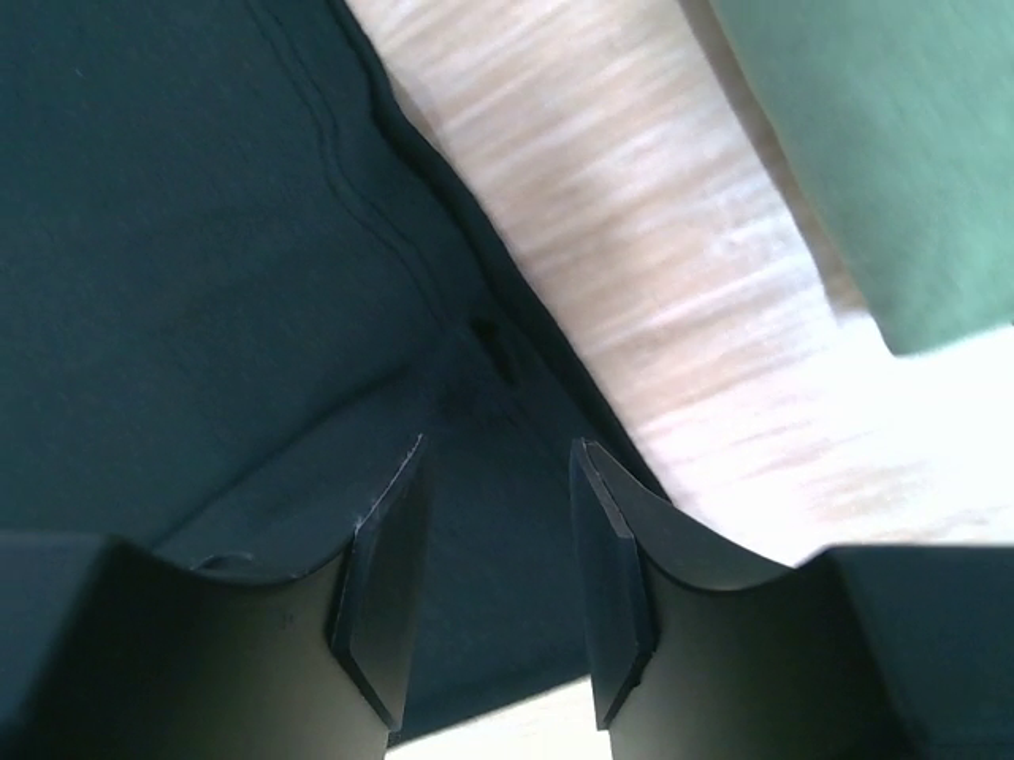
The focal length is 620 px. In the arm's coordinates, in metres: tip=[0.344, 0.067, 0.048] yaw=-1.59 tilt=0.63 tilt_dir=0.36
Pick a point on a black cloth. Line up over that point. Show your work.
Black cloth: pixel (259, 292)
Spot straight below the gripper: (530, 408)
Gap right in the picture ~ -0.085 m
Gap up in the picture ~ 0.031 m
Picture right, in the arm's axes = (cos(yaw), sin(yaw)) = (cos(-1.59), sin(-1.59)) = (-0.019, -1.000)
Picture up, in the arm's axes = (-sin(yaw), cos(yaw)) = (1.000, -0.019)
Move = gap right * picture right + gap up * picture up = -0.085 * (-0.019, -1.000) + 0.031 * (1.000, -0.019) = (0.033, 0.084) m
New position = tip + move = (0.344, 0.067) + (0.033, 0.084) = (0.377, 0.151) m
Length of the move = sqrt(0.033**2 + 0.084**2) = 0.090 m
Lined up before the move (within 0.02 m)? 0.090 >= 0.02, so no
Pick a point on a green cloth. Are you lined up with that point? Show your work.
Green cloth: pixel (884, 98)
Spot straight below the gripper: (530, 408)
Gap right in the picture ~ 0.072 m
Gap up in the picture ~ 0.077 m
Picture right, in the arm's axes = (cos(yaw), sin(yaw)) = (cos(-1.59), sin(-1.59)) = (-0.019, -1.000)
Picture up, in the arm's axes = (-sin(yaw), cos(yaw)) = (1.000, -0.019)
Move = gap right * picture right + gap up * picture up = 0.072 * (-0.019, -1.000) + 0.077 * (1.000, -0.019) = (0.076, -0.073) m
New position = tip + move = (0.344, 0.067) + (0.076, -0.073) = (0.420, -0.006) m
Length of the move = sqrt(0.076**2 + (-0.073)**2) = 0.105 m
Lined up (within 0.02 m)? 0.105 >= 0.02, so no
